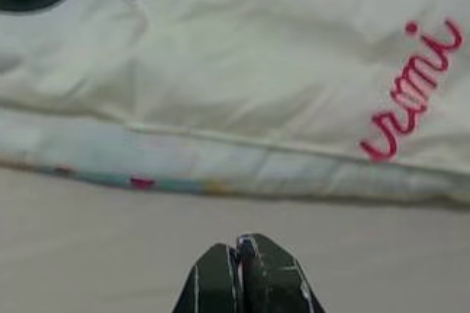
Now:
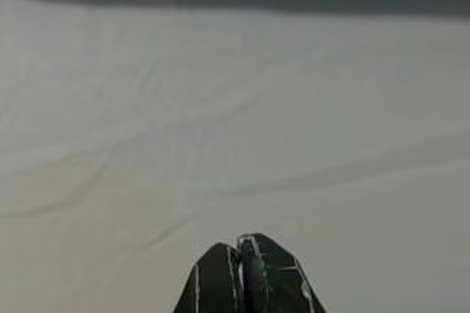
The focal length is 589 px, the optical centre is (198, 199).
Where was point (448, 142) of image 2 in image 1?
hidden
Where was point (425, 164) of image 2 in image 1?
hidden
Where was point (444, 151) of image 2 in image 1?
hidden
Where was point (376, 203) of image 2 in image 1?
hidden
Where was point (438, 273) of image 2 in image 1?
out of view
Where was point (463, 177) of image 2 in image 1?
hidden
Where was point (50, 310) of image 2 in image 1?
out of view
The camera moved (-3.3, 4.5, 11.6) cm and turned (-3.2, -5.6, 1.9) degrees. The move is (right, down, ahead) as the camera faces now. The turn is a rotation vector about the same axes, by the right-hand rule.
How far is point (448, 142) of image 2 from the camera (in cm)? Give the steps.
Same point in image 1: hidden, so can't triangulate
Depth by eye ≈ 22.5 cm
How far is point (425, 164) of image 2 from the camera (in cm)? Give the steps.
Same point in image 1: hidden, so can't triangulate
Depth by eye ≈ 22.4 cm
